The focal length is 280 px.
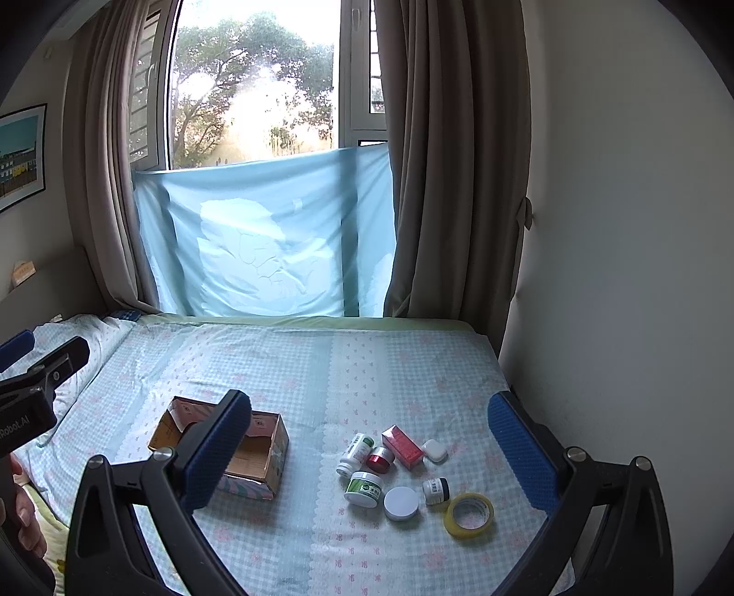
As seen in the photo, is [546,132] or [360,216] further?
[360,216]

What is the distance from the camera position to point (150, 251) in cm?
114.2

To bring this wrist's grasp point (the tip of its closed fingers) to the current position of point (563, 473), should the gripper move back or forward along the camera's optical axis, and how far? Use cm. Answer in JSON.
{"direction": "back", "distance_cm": 7.1}

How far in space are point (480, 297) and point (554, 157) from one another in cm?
61.3

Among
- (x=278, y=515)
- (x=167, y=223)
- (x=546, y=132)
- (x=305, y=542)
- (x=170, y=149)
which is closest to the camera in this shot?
(x=305, y=542)

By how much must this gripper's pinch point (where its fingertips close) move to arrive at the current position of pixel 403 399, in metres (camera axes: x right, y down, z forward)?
(0.096, 0.194, 0.607)

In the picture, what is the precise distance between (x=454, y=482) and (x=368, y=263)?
93.0 centimetres

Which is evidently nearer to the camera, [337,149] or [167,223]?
[337,149]

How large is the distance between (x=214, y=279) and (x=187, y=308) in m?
0.269

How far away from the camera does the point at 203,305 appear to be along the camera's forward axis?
133.5 cm

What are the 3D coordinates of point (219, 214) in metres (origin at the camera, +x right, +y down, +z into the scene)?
(-0.663, -0.447, 1.089)

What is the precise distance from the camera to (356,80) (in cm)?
81.3

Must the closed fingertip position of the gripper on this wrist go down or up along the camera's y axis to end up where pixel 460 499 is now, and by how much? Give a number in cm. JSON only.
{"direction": "down", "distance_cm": 32.8}

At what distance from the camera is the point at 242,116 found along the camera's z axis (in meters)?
0.891

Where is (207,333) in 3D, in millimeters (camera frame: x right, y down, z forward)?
(-620, 74, 969)

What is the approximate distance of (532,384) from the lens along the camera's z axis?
0.832 m

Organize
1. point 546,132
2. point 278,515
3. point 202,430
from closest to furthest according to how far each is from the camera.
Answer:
point 202,430 < point 278,515 < point 546,132

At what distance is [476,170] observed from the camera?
0.806m

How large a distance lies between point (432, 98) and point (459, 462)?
992 millimetres

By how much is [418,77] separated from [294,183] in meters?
0.633

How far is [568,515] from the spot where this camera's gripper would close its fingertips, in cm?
10.1

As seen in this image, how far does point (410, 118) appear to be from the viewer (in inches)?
27.74

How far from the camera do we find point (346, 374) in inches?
32.19

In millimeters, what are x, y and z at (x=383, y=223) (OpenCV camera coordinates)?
(66, -370, 1116)

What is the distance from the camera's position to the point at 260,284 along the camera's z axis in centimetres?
129.7

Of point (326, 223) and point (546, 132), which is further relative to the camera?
point (326, 223)

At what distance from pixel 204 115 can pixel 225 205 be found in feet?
1.524
